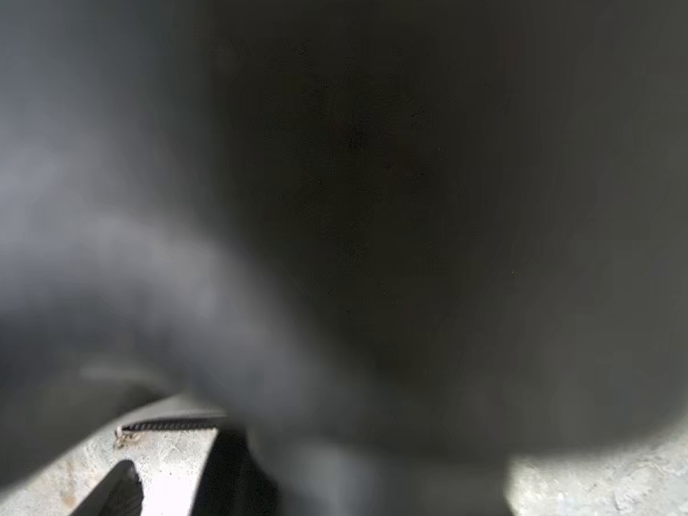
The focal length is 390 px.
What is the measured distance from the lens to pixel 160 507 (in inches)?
8.67

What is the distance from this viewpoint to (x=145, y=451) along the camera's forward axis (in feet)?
0.719

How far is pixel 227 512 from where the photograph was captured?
5.2 cm

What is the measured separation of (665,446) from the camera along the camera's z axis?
239mm

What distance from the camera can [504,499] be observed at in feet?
0.272

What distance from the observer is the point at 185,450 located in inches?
8.70

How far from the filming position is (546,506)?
0.772ft

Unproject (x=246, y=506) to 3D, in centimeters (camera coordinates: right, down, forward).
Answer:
(-1.4, 3.3, 5.3)

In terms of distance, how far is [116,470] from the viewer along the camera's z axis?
0.075m

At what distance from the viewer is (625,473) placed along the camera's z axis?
0.238 metres
